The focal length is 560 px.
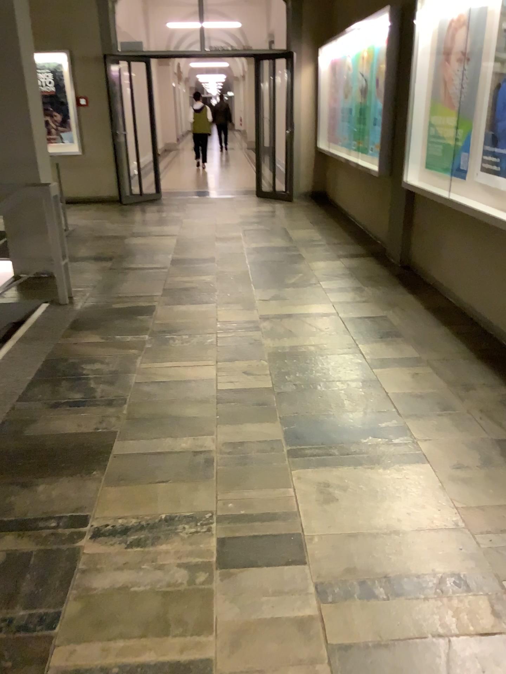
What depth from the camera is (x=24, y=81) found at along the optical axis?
4594mm

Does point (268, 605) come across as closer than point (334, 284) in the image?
Yes

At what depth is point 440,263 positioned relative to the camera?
4.34m

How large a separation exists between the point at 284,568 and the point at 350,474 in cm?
59

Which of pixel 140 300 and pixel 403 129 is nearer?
pixel 140 300

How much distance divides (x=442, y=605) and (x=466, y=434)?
1022 mm

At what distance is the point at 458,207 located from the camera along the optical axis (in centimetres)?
386

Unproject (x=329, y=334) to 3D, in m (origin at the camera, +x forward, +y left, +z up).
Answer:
(3.63, -0.51, -0.03)

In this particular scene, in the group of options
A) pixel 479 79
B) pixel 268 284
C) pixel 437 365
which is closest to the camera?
pixel 437 365

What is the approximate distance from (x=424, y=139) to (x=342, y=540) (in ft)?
12.0

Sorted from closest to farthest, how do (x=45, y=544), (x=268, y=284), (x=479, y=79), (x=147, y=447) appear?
(x=45, y=544)
(x=147, y=447)
(x=479, y=79)
(x=268, y=284)

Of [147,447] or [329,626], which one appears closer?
[329,626]

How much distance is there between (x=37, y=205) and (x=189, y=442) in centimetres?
285

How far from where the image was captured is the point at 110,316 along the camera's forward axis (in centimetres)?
402

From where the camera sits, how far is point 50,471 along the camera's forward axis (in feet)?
7.64

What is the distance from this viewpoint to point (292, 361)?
10.7ft

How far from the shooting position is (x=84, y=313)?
408cm

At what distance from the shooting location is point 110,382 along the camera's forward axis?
3072 millimetres

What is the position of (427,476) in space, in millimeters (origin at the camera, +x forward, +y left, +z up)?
(2238, -703, -591)

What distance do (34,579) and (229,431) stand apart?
41.2 inches

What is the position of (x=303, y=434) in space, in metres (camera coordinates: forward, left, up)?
(2.55, -0.23, -0.48)

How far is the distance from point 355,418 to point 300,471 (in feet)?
1.67

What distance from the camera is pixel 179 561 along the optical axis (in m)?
1.84
